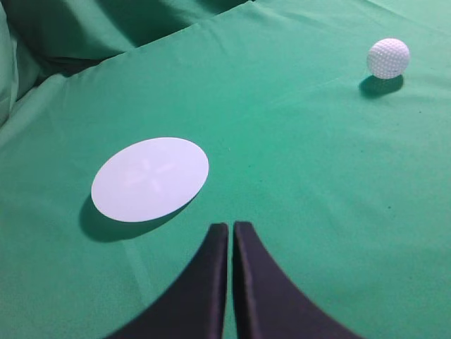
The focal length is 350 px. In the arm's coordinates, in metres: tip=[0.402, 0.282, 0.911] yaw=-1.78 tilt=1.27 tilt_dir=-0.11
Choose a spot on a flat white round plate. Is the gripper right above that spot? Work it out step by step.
Flat white round plate: at (149, 179)
Spot straight below the gripper: below the picture
Gap right in the picture ≈ -0.112 m
Gap up in the picture ≈ 0.177 m
Picture right, in the arm's axes = (cos(yaw), sin(yaw)) = (cos(-1.78), sin(-1.78)) = (-0.208, -0.978)
Picture up, in the arm's axes = (-sin(yaw), cos(yaw)) = (0.978, -0.208)
Move = gap right × picture right + gap up × picture up = -0.112 × (-0.208, -0.978) + 0.177 × (0.978, -0.208) = (0.196, 0.073) m
Goal = tip + move = (0.402, 0.282) + (0.196, 0.073) = (0.598, 0.355) m
Distance to move = √(0.196² + 0.073²) = 0.209 m
Lined up (within 0.02 m)? 0.209 ≥ 0.02, so no
